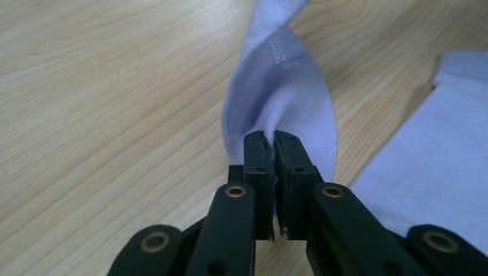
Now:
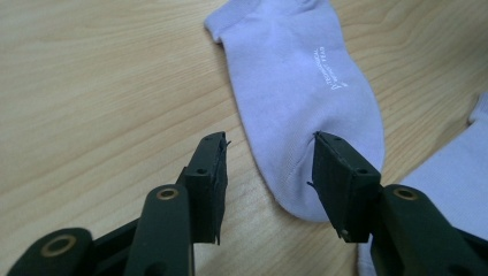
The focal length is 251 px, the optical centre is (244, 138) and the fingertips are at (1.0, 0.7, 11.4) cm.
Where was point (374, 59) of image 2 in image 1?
[332, 38]
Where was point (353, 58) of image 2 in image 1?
[311, 40]
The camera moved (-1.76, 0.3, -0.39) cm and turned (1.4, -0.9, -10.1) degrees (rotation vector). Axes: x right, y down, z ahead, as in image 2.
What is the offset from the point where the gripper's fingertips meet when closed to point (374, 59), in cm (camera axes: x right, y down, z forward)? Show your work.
Match in image 1: (332, 38)
Lens distortion: small
With the camera's turn undone = (332, 38) rotated by (-1.4, 0.9, 10.1) degrees = (351, 62)
Parallax in x = 351 - 374 = -23 px
Pixels from centre = 351 - 244 = 107 px
Depth = (focal length · move right - pixels from centre · move ahead) / parallax = (251 · (-1.76) - 107 · (-0.39)) / (-23) = (-441.76 - (-41.73)) / (-23) = -400.03 / (-23) = 17.4 cm
Right of the camera = (x - centre x) · depth / focal length = (374 - 244) · 17.4 / 251 = 9.0 cm
Down from the camera = (y - centre y) · depth / focal length = (59 - 138) · 17.4 / 251 = -5.5 cm
Offset = (right, down, depth) - fingertips = (9.0, -5.5, 17.4) - (1.0, 0.7, 11.4) = (8.0, -6.2, 6.0) cm
Between the fingers? no
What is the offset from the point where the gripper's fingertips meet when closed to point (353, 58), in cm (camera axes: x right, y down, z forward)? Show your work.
Match in image 1: (311, 40)
Lens distortion: small
With the camera's turn undone = (311, 40) rotated by (-1.4, 0.9, 10.1) degrees = (330, 60)
Parallax in x = 330 - 353 = -23 px
Pixels from centre = 330 - 244 = 86 px
Depth = (focal length · move right - pixels from centre · move ahead) / parallax = (251 · (-1.76) - 86 · (-0.39)) / (-23) = (-441.76 - (-33.54)) / (-23) = -408.22 / (-23) = 17.7 cm
Right of the camera = (x - centre x) · depth / focal length = (353 - 244) · 17.7 / 251 = 7.7 cm
Down from the camera = (y - centre y) · depth / focal length = (58 - 138) · 17.7 / 251 = -5.6 cm
Offset = (right, down, depth) - fingertips = (7.7, -5.6, 17.7) - (1.0, 0.7, 11.4) = (6.7, -6.3, 6.3) cm
Between the fingers? no
